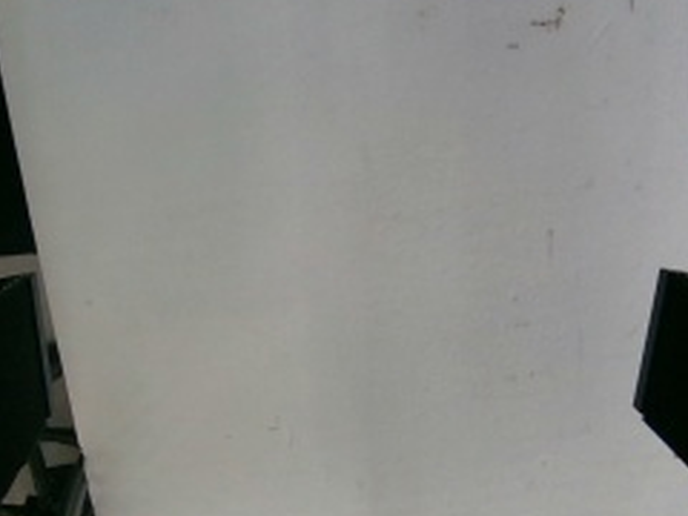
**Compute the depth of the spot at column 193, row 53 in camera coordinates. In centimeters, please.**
It's roughly 26.4cm from the lens.

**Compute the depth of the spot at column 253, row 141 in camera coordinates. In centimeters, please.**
It's roughly 27.5cm from the lens.

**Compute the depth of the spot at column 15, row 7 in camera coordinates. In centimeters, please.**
It's roughly 25.3cm from the lens.

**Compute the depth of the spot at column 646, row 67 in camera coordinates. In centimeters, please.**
It's roughly 28.2cm from the lens.

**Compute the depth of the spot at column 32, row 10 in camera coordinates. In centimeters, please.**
It's roughly 25.4cm from the lens.

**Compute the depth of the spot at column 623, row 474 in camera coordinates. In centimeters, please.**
It's roughly 32.8cm from the lens.

